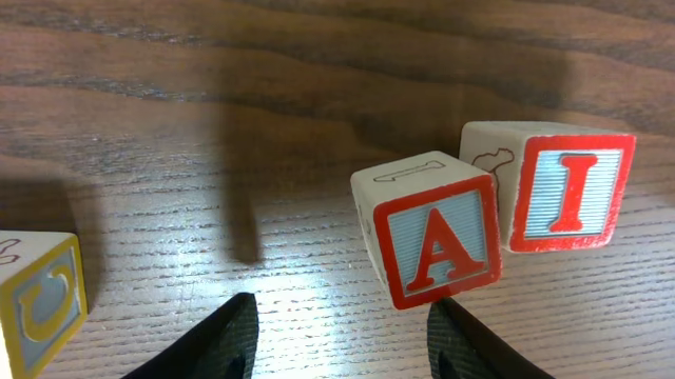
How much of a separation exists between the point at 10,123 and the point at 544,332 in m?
0.189

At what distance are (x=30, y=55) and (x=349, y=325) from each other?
120 millimetres

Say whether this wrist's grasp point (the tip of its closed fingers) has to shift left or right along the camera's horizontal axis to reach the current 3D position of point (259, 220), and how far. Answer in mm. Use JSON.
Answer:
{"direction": "left", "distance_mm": 23}

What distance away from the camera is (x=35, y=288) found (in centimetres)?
8.2

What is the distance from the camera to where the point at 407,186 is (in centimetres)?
8.2

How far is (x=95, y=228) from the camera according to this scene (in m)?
0.098

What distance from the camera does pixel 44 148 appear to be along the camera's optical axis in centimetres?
9.0

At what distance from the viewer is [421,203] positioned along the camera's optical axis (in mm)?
78

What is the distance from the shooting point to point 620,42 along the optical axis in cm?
10.6

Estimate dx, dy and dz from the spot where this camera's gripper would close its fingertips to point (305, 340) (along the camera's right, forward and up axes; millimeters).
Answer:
(-11, 25, -19)

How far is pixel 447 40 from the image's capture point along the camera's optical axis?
0.321 feet

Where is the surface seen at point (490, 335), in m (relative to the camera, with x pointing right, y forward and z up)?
(0.031, 0.070, -0.030)

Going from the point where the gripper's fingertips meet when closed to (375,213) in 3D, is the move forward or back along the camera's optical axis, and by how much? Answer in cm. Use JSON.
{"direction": "back", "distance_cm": 1.7}

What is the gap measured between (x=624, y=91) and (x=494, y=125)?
5.4 centimetres

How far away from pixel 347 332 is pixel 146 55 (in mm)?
106

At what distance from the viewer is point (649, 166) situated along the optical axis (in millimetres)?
120

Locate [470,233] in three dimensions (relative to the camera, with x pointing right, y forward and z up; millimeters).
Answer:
(31, 82, -10)

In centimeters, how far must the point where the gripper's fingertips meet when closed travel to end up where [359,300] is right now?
2.5

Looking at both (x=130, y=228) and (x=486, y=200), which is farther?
(x=130, y=228)

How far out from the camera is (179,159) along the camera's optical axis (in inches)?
3.79

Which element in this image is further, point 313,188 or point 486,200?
point 313,188

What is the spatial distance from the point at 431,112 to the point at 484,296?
0.072m

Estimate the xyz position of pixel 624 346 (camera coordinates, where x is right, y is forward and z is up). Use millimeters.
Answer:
(121, 145, -67)

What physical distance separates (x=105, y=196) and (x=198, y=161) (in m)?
0.028
